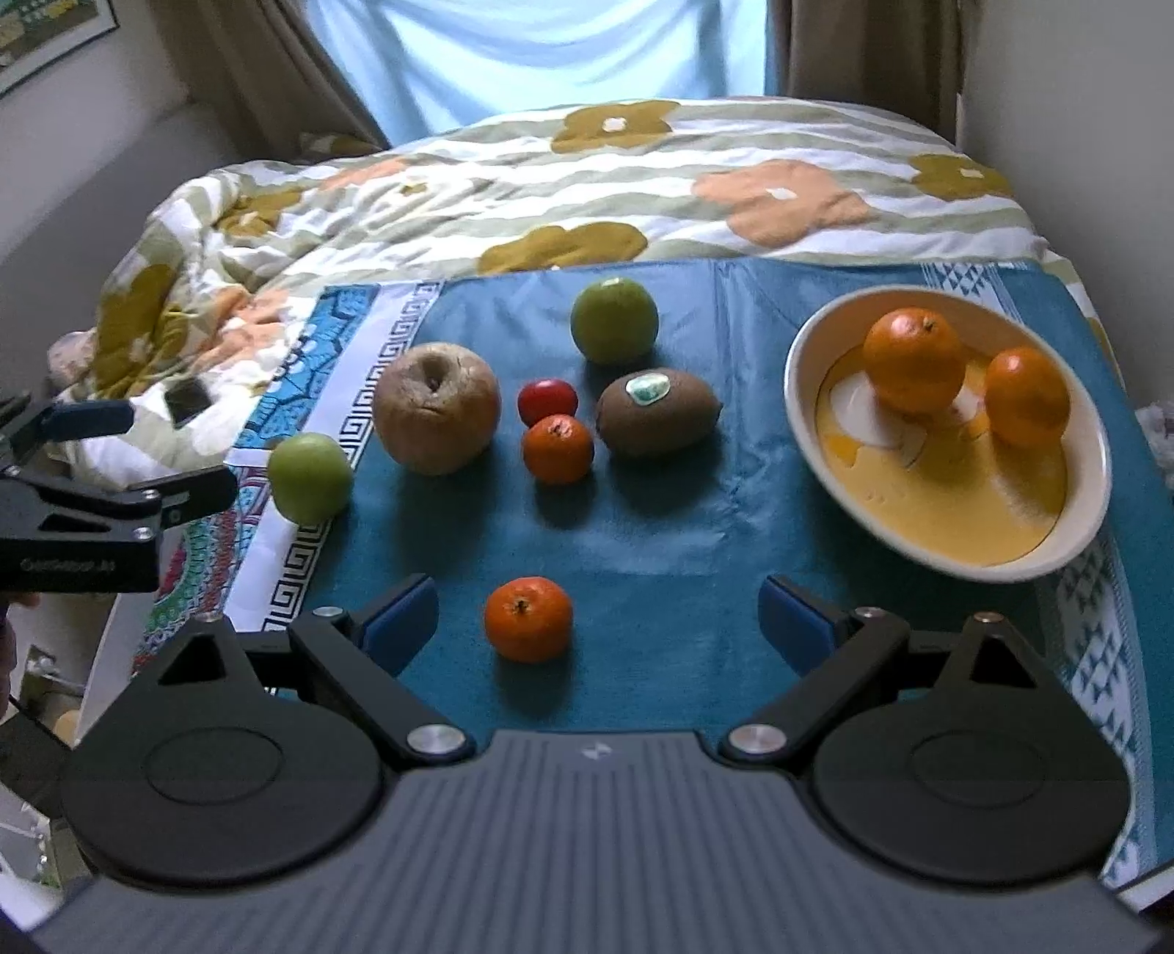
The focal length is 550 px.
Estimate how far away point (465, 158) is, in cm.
108.2
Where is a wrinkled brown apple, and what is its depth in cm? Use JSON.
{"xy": [438, 398], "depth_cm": 27.1}
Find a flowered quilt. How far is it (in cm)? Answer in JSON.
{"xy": [213, 296], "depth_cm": 85.6}
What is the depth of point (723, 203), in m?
0.795
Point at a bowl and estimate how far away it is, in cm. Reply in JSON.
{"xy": [841, 326], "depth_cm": 30.2}
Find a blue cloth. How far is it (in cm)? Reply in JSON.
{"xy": [430, 67], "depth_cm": 130.7}
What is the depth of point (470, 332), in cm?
39.4
